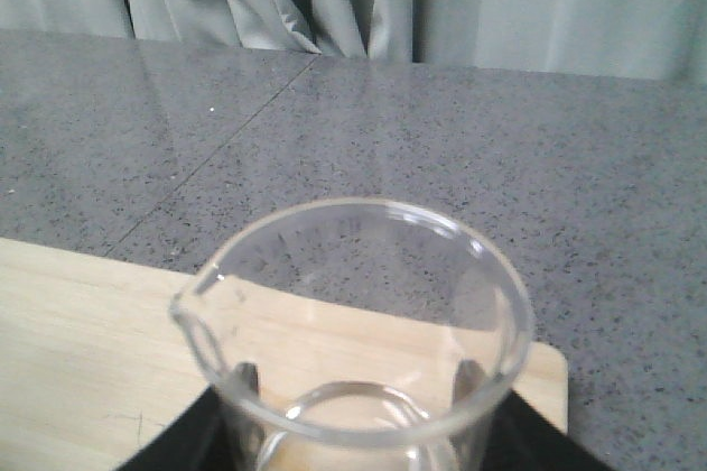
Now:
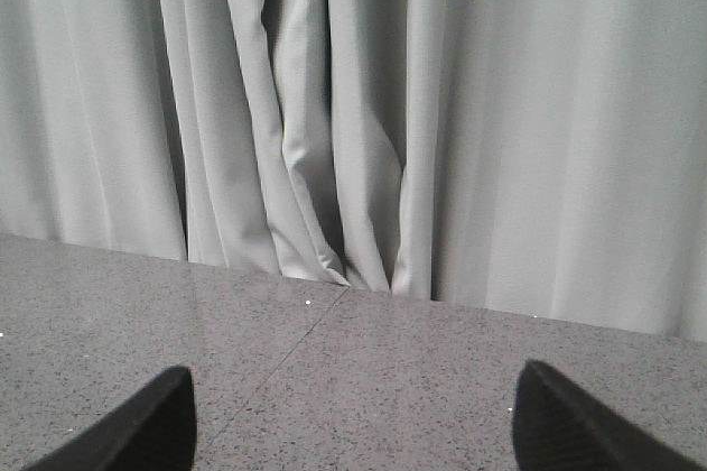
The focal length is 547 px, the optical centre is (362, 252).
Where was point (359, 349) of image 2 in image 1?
[332, 109]
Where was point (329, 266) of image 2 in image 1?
[295, 29]
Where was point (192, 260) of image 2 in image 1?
[139, 37]
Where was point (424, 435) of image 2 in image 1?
[403, 178]
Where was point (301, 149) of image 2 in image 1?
out of view
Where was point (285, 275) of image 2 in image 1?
[246, 46]
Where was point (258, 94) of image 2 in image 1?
out of view
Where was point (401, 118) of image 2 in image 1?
out of view
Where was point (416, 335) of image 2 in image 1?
[395, 94]
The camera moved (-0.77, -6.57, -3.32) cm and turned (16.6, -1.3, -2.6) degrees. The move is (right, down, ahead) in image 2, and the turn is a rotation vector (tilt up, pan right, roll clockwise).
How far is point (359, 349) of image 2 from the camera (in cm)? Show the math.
In image 1: (332, 109)
Lens distortion: small
Corrected for the turn = (332, 109) rotated by (-16.6, 1.3, 2.6) degrees = (348, 270)
Disparity in y = 270 - 349 = -79 px
Pixels from centre = 270 - 252 = 18 px
Depth = (focal length * move down - pixels from centre * move ahead) / disparity = (547 * (-6.57) - 18 * (-3.32)) / (-79) = (-3593.79 - (-59.76)) / (-79) = -3534.03 / (-79) = 44.7 cm
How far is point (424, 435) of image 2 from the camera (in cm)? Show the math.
In image 1: (403, 178)
Lens distortion: small
Corrected for the turn = (403, 178) rotated by (-16.6, 1.3, 2.6) degrees = (415, 340)
Disparity in y = 340 - 435 = -95 px
Pixels from centre = 340 - 252 = 88 px
Depth = (focal length * move down - pixels from centre * move ahead) / disparity = (547 * (-6.57) - 88 * (-3.32)) / (-95) = (-3593.79 - (-292.16)) / (-95) = -3301.63 / (-95) = 34.8 cm
